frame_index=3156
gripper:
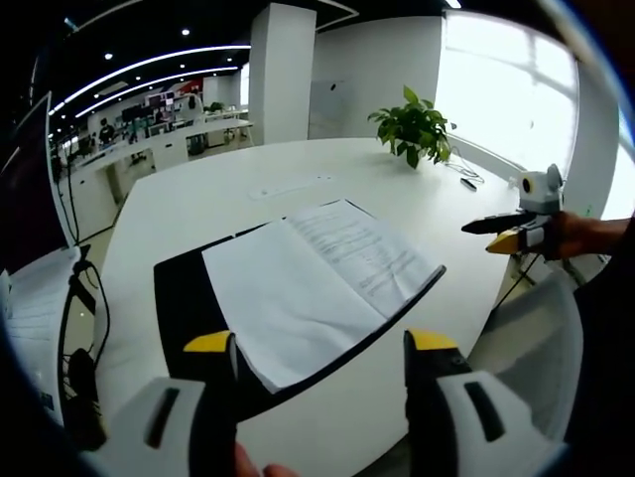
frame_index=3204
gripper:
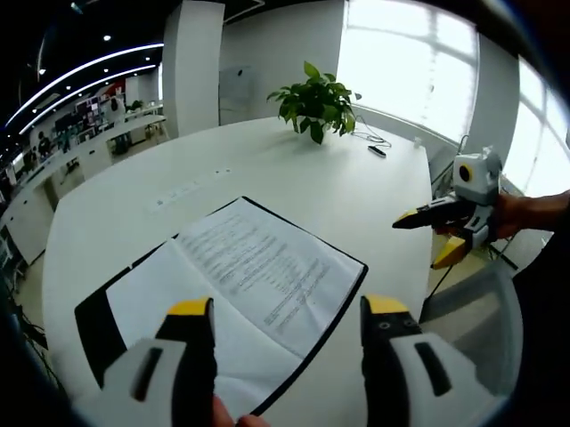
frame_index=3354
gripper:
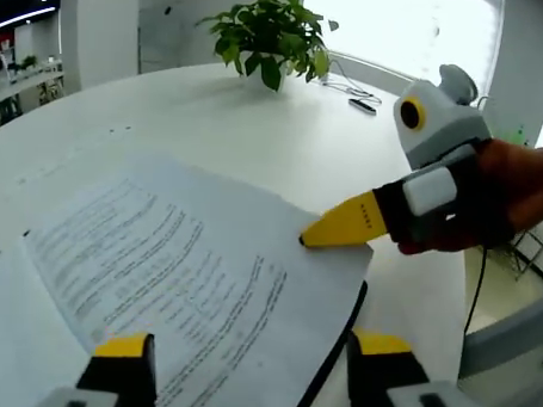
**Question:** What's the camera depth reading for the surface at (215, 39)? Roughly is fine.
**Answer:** About 2.27 metres.

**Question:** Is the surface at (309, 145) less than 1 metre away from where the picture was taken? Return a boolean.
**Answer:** True

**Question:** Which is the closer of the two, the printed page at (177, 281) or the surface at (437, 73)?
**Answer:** The printed page at (177, 281).

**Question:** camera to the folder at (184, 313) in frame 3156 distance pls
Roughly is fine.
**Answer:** About 0.25 metres.

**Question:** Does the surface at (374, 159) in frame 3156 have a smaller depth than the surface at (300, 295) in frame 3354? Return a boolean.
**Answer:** False

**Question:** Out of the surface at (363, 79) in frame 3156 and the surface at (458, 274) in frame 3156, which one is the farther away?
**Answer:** The surface at (363, 79) in frame 3156.

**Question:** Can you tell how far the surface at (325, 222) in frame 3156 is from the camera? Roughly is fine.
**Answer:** About 0.45 metres.

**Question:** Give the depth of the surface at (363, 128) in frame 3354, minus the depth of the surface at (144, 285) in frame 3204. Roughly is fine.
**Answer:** 0.37 metres.

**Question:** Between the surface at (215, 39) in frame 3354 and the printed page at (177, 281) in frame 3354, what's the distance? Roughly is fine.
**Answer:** About 2.83 metres.

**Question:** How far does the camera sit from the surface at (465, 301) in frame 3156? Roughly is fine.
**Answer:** About 0.30 metres.

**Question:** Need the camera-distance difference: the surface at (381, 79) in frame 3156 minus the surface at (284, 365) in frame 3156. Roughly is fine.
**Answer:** About 1.92 metres.

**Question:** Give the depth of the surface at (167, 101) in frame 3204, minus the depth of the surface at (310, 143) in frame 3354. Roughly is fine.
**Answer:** 1.55 metres.

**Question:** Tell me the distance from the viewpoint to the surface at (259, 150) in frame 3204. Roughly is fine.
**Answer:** About 0.70 metres.

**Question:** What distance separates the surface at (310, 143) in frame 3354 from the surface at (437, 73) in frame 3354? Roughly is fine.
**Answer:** About 2.05 metres.

